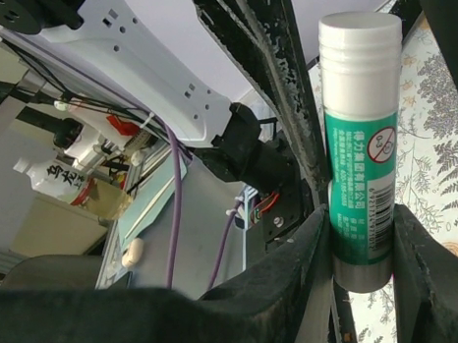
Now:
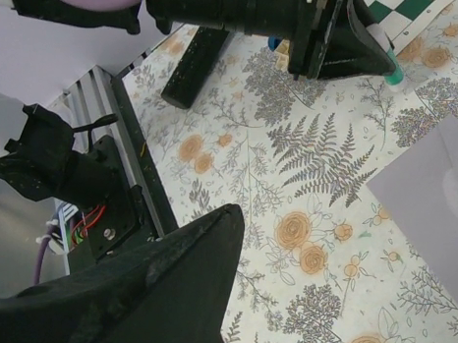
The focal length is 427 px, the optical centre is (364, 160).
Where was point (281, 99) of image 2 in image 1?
[454, 110]
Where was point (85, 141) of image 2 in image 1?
[270, 131]
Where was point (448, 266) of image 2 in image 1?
out of view
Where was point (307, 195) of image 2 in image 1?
out of view
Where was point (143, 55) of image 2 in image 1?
hidden
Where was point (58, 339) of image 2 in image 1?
on the gripper
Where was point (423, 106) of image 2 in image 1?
out of view
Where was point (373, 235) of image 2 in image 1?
out of view
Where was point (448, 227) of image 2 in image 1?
out of view
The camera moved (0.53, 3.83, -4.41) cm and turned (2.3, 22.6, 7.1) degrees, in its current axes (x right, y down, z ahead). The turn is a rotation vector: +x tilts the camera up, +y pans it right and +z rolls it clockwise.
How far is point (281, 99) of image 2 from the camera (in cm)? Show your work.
In image 1: (454, 110)
Lens distortion: small
Without the rotation = (454, 110) rotated by (-2.3, -22.6, -7.1) degrees = (278, 127)
Disparity in y = 127 - 99 = 28 px
Pixels from centre = 127 - 160 = -33 px
Depth = (focal length * move down - pixels from centre * move ahead) / disparity = (427 * 3.83 - (-33) * (-4.41)) / 28 = (1635.41 - 145.53) / 28 = 1489.88 / 28 = 53.2 cm
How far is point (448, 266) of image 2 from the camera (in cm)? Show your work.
In image 1: out of view, so can't triangulate
Estimated depth ≈ 35.3 cm
